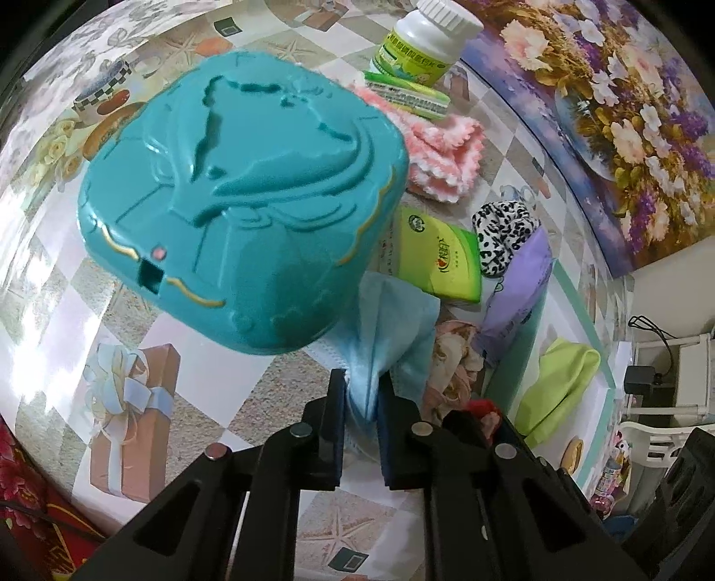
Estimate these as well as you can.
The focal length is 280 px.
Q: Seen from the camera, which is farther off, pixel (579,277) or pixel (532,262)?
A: pixel (579,277)
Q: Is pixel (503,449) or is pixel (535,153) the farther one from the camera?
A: pixel (535,153)
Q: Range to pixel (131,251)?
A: 41 mm
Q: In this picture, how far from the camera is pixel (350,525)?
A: 133 mm
